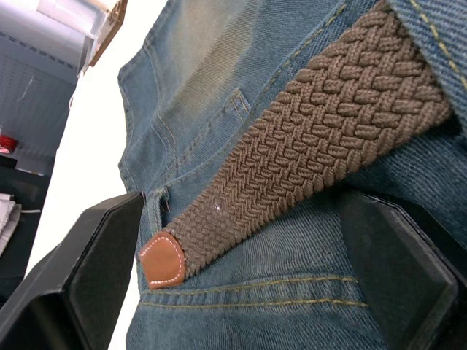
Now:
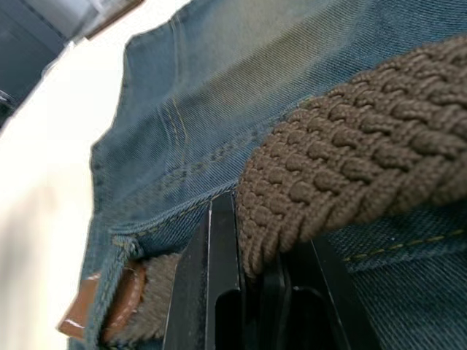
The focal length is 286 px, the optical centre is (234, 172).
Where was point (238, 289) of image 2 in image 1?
moved
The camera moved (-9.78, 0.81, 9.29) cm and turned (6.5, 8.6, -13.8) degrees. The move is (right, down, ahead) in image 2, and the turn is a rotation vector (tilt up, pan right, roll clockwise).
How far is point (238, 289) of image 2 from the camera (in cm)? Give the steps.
Same point in image 1: it moved, so can't triangulate
Estimated depth ≈ 5.7 cm
